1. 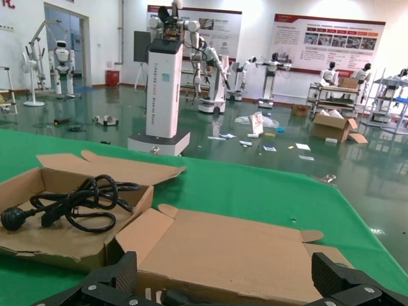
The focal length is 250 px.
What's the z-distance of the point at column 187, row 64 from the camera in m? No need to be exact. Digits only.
5.7

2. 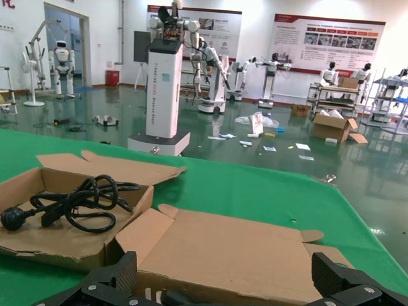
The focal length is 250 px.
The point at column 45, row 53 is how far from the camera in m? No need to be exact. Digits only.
5.1

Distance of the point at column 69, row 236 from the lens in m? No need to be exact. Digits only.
0.4

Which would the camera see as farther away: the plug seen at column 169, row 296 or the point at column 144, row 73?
point at column 144, row 73

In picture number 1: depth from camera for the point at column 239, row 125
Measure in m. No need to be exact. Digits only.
4.7

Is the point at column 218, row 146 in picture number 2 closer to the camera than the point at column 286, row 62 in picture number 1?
yep

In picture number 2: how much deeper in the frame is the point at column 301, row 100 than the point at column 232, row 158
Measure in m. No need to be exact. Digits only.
3.4

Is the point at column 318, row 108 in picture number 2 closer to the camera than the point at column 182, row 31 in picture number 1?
nope

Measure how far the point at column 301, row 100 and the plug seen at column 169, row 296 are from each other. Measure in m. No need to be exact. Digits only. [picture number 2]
7.0

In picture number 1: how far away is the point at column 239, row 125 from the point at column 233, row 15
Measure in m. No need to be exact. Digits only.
3.3

